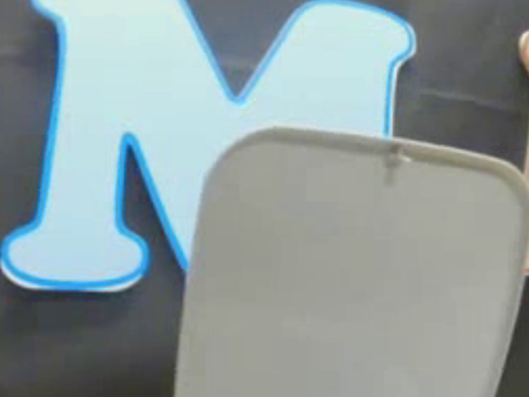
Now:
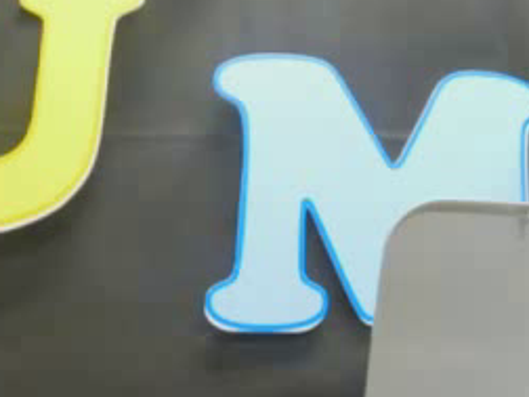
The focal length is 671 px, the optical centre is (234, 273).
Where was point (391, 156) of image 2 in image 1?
[233, 87]
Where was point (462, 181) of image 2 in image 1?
[315, 119]
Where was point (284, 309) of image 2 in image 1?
[95, 263]
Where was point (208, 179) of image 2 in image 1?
[15, 106]
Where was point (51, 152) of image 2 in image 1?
out of view
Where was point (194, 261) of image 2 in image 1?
out of view
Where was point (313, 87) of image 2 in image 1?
[148, 3]
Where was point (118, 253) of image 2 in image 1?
out of view
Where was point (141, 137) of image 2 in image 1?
out of view
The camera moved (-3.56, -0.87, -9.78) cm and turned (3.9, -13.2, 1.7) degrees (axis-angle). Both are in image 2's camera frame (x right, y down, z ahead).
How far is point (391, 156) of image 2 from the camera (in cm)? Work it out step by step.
In image 1: (233, 87)
Lens distortion: too large to triangulate
Depth ≈ 66.7 cm
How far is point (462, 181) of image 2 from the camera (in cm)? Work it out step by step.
In image 1: (315, 119)
Lens distortion: too large to triangulate
Depth ≈ 65.4 cm
